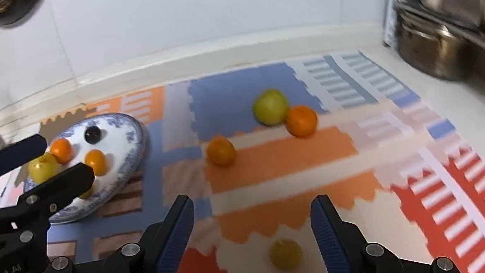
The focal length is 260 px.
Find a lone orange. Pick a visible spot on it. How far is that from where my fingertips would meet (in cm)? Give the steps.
Where the fingertips would meet: at (254, 201), depth ≈ 12.9 cm
Lone orange: at (221, 150), depth ≈ 28.2 cm
Ahead = object depth - fingertip depth = 28.2 - 12.9 = 15.3 cm
Right of the fingertips ≈ -3.5 cm
Down from the fingertips ≈ -1.5 cm
Distance = √(ahead² + right² + down²) = √(15.3² + (-3.5)² + (-1.5)²) = 15.8 cm
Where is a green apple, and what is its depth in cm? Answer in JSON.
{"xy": [269, 106], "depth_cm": 31.9}
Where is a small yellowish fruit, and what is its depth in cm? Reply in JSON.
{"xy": [285, 254], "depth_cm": 18.5}
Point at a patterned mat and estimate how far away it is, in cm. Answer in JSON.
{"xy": [289, 160], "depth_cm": 29.1}
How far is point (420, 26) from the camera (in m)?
0.395
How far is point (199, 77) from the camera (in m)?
0.467
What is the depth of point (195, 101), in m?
0.408
